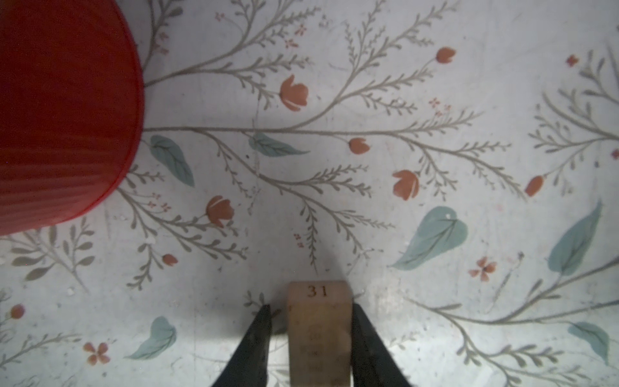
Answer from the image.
In this picture, how far from the camera is the point at (x=536, y=274)? Use cm. -> 9.4 centimetres
Estimate the real-world distance between the point at (x=535, y=344) and the point at (x=296, y=97). Use cm. -> 14.8 centimetres
Tell me how far it is between the point at (x=72, y=238) and the point at (x=536, y=274). Use cm. -> 20.2 centimetres
the depth at the point at (x=307, y=70)? Use cm. -> 8.3 centimetres
Can you tell how far the point at (x=495, y=228) is from the camera? Use cm. -> 9.1 centimetres
Report the depth value at the point at (x=72, y=238). Use cm. -> 9.3 centimetres
Distance from the point at (x=497, y=42) to the point at (x=307, y=70)? Use cm. -> 7.2 centimetres
